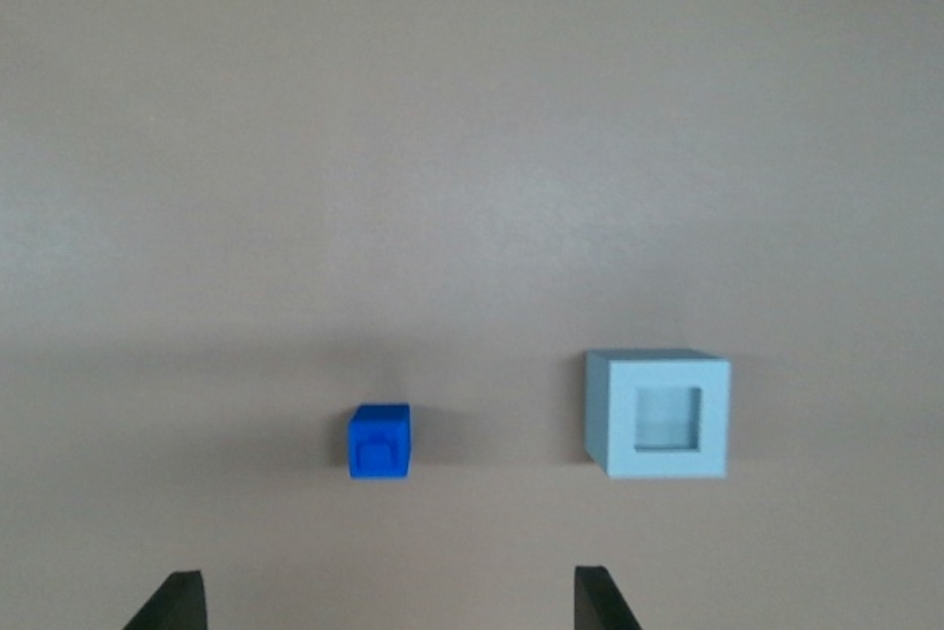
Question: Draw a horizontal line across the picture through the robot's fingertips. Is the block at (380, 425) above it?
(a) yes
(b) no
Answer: (a)

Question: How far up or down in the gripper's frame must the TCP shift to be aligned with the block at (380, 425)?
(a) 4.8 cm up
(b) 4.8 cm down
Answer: (b)

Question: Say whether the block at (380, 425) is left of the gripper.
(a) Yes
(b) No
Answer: (a)

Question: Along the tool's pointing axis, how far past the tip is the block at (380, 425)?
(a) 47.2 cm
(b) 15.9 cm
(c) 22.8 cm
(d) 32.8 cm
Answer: (d)

